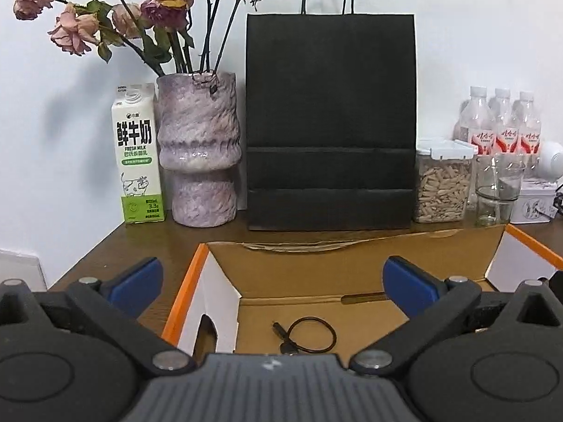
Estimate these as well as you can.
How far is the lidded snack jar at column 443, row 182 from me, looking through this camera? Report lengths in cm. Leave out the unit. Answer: 50.3
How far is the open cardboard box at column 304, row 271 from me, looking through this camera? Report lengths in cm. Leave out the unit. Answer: 32.9
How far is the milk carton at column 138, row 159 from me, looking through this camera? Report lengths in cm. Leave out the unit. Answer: 54.0
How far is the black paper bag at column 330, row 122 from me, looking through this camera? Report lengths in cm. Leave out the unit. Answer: 49.6
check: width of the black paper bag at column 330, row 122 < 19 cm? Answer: No
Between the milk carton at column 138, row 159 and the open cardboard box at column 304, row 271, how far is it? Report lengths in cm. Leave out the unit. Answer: 35.0
